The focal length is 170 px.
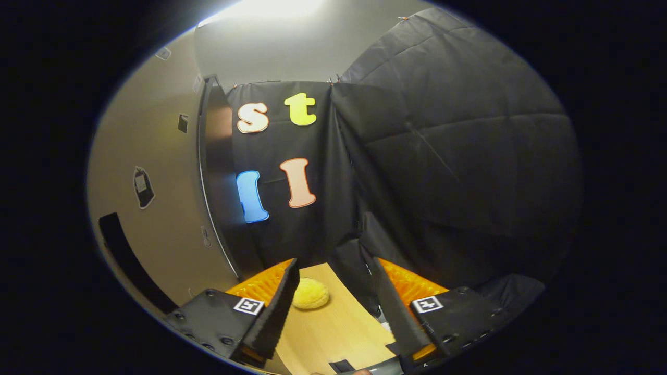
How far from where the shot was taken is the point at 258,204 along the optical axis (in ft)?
2.74

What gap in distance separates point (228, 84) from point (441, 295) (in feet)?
4.33

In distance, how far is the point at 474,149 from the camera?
0.32m

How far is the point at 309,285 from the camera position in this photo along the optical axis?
57.8 centimetres

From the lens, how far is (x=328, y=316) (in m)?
0.49

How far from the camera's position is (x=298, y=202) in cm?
98.1

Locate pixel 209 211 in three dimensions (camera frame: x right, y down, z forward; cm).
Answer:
(-27.4, 4.8, 29.0)

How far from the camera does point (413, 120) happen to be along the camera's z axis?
0.49 m

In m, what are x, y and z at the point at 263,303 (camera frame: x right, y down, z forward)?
(-0.040, 0.071, 0.067)

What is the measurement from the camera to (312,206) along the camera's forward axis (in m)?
1.03

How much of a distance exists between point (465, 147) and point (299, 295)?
2.637ft

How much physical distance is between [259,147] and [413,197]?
2.763 ft

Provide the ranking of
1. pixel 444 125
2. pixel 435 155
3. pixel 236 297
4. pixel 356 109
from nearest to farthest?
pixel 236 297, pixel 444 125, pixel 435 155, pixel 356 109

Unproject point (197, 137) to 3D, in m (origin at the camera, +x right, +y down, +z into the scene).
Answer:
(-0.308, -0.139, 0.262)

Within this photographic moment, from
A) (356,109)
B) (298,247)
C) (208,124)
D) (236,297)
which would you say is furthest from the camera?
(298,247)

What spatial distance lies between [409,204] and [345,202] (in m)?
0.48

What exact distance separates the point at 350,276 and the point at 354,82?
1416mm

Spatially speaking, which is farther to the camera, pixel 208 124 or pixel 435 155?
pixel 435 155

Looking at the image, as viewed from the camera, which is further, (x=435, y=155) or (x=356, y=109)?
(x=356, y=109)

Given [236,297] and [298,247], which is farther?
[298,247]

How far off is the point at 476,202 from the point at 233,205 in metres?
0.74

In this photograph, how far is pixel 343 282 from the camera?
1.07m

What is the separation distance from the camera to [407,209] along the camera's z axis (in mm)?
670
